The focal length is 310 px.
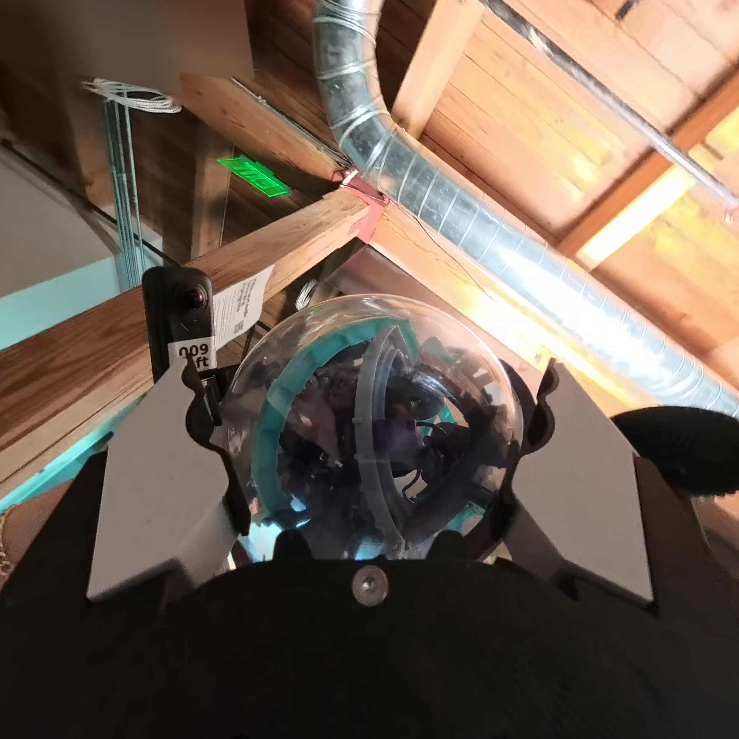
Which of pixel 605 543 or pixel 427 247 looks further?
pixel 427 247

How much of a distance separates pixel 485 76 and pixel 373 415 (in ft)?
7.653

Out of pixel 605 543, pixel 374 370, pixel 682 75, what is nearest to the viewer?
pixel 605 543

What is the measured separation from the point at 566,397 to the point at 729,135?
2054mm

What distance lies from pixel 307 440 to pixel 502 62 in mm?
2345

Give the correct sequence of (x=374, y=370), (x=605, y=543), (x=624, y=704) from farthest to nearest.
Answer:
(x=374, y=370), (x=605, y=543), (x=624, y=704)

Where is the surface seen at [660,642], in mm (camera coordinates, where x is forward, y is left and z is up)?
(47, -44, -41)

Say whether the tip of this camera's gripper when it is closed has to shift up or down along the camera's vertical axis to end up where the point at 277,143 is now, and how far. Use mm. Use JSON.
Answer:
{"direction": "up", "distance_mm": 1267}

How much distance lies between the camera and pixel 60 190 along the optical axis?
3063mm

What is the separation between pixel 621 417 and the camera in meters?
0.899

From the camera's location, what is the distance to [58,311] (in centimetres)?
286.4

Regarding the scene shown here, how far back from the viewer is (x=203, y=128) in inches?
84.98

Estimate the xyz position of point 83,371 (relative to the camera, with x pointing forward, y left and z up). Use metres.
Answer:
(0.655, 0.604, -0.004)

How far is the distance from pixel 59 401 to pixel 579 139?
245.8cm

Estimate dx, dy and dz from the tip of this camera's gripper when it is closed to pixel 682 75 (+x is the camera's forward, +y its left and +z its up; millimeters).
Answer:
(1293, -1461, 1357)

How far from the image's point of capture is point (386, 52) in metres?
1.770

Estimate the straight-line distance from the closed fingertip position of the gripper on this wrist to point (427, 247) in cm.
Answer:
181.5

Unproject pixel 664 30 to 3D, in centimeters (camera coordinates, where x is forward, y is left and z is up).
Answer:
(138.9, -132.2, 151.7)

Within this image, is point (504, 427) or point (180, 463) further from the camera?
point (504, 427)

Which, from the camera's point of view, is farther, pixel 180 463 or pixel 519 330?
pixel 519 330

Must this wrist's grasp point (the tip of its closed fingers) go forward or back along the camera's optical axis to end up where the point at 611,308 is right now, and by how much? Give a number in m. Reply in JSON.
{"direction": "forward", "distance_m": 1.299}

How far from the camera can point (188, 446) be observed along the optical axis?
7.9 centimetres

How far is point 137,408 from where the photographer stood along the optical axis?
3.58 inches

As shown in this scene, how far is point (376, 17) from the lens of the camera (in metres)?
1.213

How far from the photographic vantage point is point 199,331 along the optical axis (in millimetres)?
246

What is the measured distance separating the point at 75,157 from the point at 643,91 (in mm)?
4153
